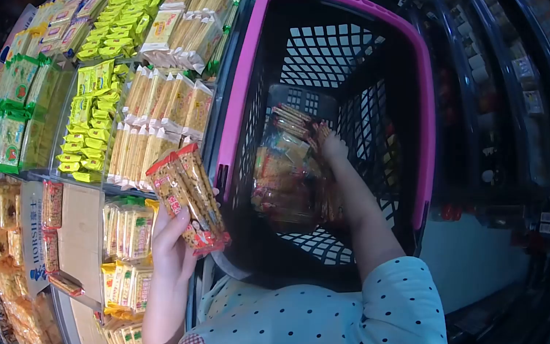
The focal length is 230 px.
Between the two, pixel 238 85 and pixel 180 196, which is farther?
pixel 238 85

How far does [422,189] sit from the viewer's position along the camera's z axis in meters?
0.350

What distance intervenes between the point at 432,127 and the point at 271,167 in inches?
16.72

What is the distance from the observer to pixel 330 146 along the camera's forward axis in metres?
0.562

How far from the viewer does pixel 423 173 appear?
35.2cm

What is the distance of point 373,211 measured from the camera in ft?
1.146

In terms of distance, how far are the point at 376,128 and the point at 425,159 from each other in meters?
0.823

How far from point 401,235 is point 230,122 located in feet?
1.217

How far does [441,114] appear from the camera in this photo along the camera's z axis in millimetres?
687

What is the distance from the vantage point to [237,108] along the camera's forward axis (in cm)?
31.2

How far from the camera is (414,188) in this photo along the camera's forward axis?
374 millimetres

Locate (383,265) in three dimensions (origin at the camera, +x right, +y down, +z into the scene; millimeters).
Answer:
(130, 109, 228)

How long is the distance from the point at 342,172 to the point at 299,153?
0.234m

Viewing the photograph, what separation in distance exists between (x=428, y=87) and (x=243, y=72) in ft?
1.185

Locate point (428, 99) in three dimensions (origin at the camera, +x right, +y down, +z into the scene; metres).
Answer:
(0.307, -0.150, 0.358)

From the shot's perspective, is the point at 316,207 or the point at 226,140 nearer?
the point at 226,140

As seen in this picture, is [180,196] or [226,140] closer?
[180,196]

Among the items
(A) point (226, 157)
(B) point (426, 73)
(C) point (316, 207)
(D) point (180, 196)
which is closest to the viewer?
(D) point (180, 196)

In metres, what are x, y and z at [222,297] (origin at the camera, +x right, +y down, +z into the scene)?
(-0.090, 0.215, 0.336)

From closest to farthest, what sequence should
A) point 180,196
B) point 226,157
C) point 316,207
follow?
1. point 180,196
2. point 226,157
3. point 316,207

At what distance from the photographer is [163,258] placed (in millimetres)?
212

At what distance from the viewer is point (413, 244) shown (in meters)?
0.344

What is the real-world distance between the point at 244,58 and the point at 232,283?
1.231 feet
